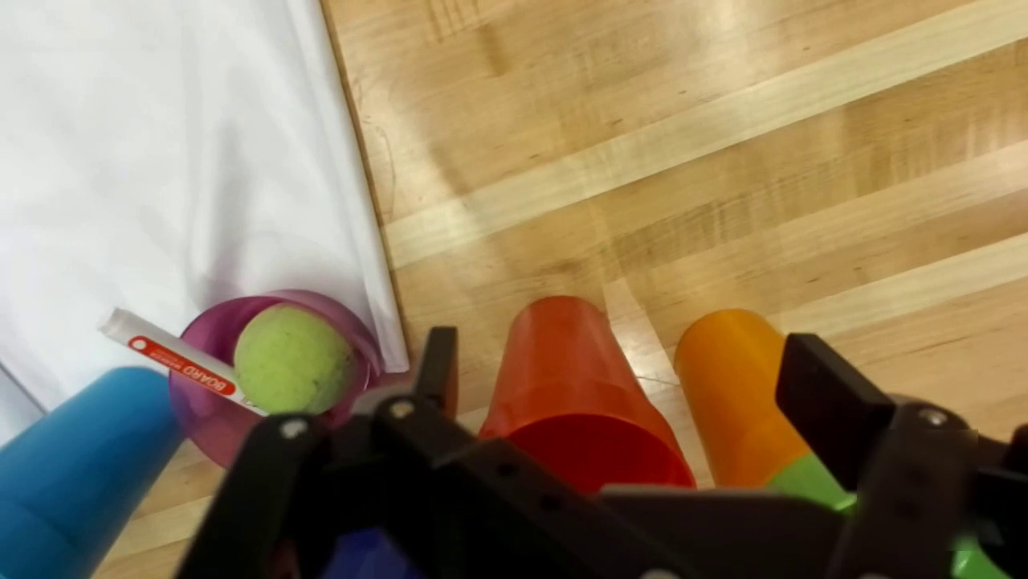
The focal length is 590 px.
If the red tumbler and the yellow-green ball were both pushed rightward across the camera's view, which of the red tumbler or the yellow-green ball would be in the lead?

the red tumbler

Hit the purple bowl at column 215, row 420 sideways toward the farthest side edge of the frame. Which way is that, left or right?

right

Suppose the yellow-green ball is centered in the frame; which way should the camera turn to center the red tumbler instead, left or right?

right

